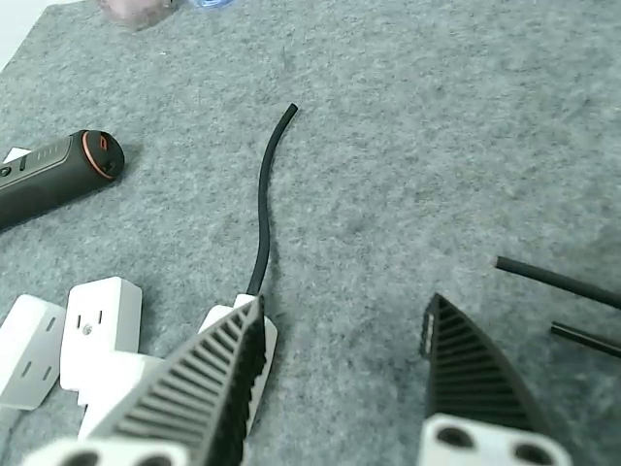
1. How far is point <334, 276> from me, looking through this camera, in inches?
That's 7.9in.
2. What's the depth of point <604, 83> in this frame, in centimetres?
Its depth is about 21.0cm.
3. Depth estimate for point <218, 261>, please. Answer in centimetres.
Looks like 22.5cm.
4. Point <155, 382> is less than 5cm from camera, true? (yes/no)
No
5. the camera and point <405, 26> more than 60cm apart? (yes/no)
No
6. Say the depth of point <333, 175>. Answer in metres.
Around 0.231m.
